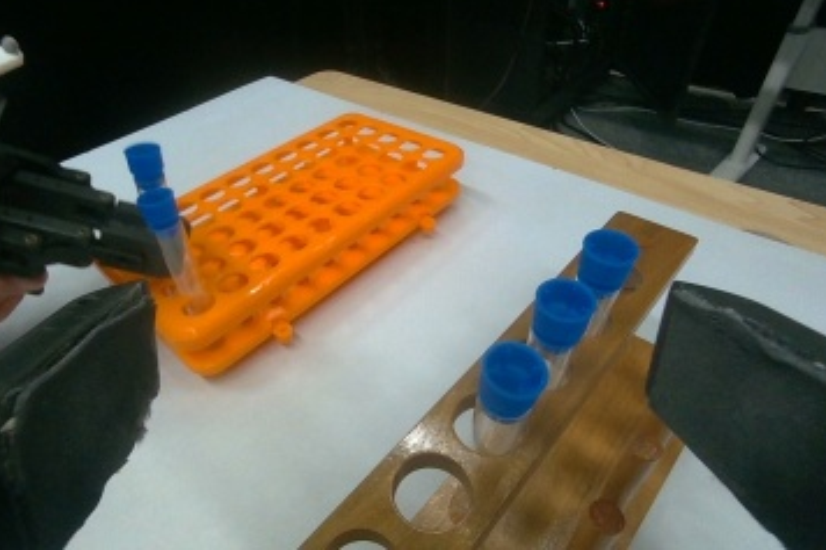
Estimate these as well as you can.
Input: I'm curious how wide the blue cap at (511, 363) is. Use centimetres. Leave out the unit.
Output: 1.5
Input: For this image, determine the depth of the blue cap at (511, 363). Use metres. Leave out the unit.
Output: 0.130
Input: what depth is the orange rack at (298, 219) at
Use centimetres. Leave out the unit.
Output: 33.1
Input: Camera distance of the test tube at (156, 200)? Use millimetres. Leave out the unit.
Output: 223
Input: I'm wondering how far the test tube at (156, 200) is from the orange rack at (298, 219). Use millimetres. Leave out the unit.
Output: 119
